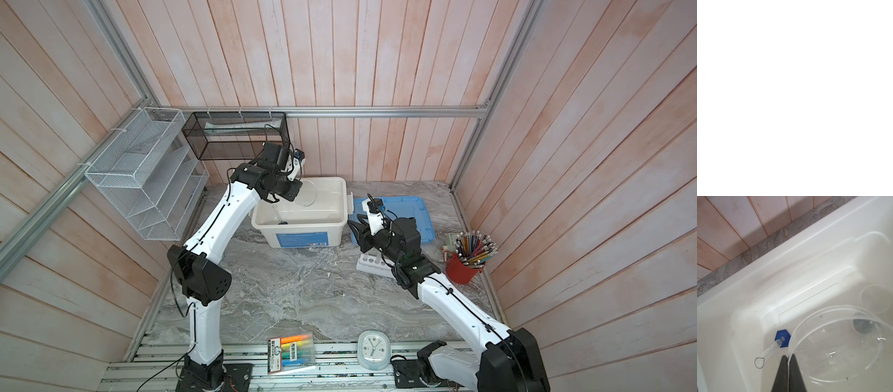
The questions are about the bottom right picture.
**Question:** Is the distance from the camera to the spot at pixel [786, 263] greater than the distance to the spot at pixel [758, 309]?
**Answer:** Nope.

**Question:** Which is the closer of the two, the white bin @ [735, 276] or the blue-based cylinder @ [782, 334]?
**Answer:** The white bin.

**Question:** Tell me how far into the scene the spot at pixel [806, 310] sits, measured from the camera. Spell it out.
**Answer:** Eleven inches.

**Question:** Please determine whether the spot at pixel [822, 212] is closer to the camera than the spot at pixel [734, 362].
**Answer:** Nope.

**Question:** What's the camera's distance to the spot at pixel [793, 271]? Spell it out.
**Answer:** Seven inches.

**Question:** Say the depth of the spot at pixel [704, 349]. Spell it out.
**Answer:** Five inches.

